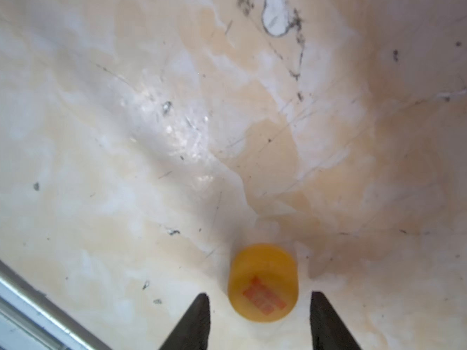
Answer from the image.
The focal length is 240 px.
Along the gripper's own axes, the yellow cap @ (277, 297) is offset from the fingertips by 0.006 meters to the right, 0.010 meters up and 0.002 meters back.
